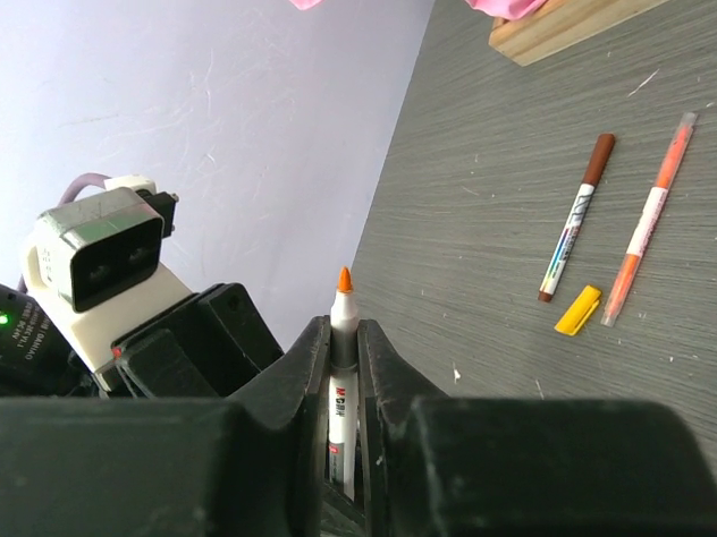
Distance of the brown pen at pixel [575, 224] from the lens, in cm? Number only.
36
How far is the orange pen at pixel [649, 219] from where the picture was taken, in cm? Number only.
30
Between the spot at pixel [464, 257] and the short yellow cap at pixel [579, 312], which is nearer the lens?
short yellow cap at pixel [579, 312]
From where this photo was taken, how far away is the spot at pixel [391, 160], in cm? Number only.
71
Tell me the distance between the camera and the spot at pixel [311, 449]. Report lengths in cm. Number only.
7
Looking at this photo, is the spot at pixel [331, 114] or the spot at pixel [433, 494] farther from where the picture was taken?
spot at pixel [331, 114]
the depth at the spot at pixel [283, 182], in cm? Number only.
73
